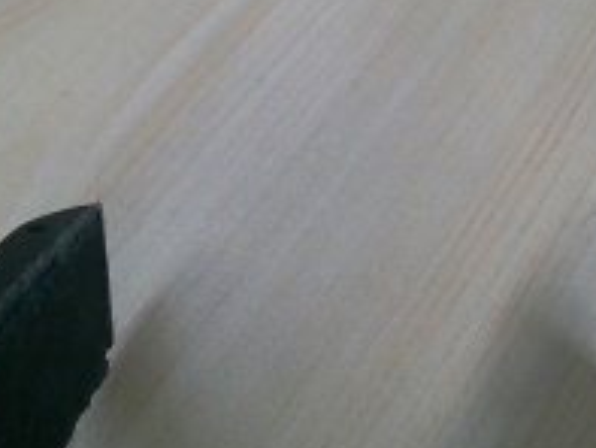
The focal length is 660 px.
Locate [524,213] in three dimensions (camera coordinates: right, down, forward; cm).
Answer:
(4.1, -0.2, 11.8)

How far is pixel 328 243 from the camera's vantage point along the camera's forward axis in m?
0.116

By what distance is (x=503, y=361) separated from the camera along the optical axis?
0.352 feet

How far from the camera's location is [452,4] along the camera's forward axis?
0.138 m

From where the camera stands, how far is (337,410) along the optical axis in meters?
0.105

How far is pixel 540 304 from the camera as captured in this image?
0.111 meters

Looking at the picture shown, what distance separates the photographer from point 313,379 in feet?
0.351

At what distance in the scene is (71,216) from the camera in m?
0.086

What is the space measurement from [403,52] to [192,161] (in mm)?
48

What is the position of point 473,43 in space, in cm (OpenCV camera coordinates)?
(3.6, -3.7, 13.3)

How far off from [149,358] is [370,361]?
0.118 feet

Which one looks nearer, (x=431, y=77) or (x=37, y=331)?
(x=37, y=331)

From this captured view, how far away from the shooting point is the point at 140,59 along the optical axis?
133 mm

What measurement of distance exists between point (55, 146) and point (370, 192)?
0.198ft

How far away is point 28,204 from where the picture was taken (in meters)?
0.120

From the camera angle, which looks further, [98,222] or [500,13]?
[500,13]

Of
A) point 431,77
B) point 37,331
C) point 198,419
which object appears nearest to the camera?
point 37,331

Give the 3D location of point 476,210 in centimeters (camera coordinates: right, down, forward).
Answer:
(3.2, -0.3, 11.8)

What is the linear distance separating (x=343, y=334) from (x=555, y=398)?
0.035 m

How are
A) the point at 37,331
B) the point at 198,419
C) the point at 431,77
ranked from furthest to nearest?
the point at 431,77 > the point at 198,419 > the point at 37,331

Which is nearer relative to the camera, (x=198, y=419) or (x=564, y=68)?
(x=198, y=419)

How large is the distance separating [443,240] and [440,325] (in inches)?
0.60

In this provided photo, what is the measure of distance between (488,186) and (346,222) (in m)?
0.027
